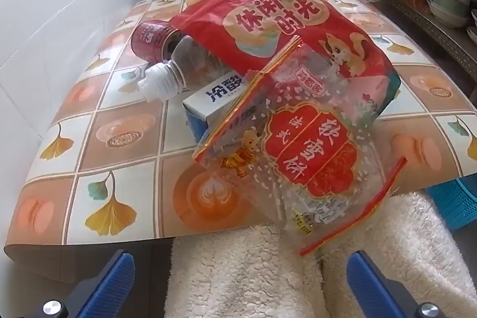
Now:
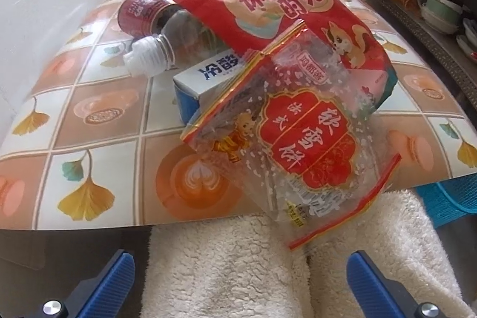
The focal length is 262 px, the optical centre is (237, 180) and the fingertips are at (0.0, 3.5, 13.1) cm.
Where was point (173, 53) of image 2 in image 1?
[183, 76]
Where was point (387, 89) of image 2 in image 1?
[389, 93]
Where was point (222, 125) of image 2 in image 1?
[229, 143]
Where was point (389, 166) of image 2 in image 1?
[394, 170]
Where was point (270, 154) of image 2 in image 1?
[275, 167]
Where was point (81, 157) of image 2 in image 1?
[104, 178]
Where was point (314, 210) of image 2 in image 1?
[320, 218]
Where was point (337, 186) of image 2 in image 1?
[341, 193]
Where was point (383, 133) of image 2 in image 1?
[387, 138]
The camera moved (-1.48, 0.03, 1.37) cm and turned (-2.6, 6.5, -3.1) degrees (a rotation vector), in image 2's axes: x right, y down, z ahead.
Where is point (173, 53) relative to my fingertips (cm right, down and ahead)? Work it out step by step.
Same point in image 1: (183, 76)
Lens distortion: too large to triangulate
Depth by eye ≈ 20.5 cm
Right of the camera ≈ -5.6 cm
Down from the camera ≈ -11.2 cm
Offset = (right, down, depth) - fingertips = (-5.6, -11.2, 20.5) - (0.0, 3.5, 13.1) = (-5.6, -14.7, 7.4) cm
If I closed now, would that point be between the fingertips? no
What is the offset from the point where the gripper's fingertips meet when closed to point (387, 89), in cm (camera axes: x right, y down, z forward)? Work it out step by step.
Same point in image 1: (389, 93)
Lens distortion: large, but it mostly cancels out here
Corrected for the turn = (389, 93) rotated by (2.6, -6.5, 3.1) degrees = (358, 92)
Parallax in x = 358 - 387 = -29 px
Pixels from centre = 358 - 237 = 121 px
Depth = (focal length × move right - pixels from centre × move ahead) / parallax = (262 × (-1.48) - 121 × 1.37) / (-29) = (-387.76 - 165.77) / (-29) = -553.53 / (-29) = 19.1 cm
Right of the camera ≈ 13.1 cm
Down from the camera ≈ -8.0 cm
Offset = (right, down, depth) - fingertips = (13.1, -8.0, 19.1) - (0.0, 3.5, 13.1) = (13.1, -11.5, 6.0) cm
If I closed now, would that point be between the fingertips? no
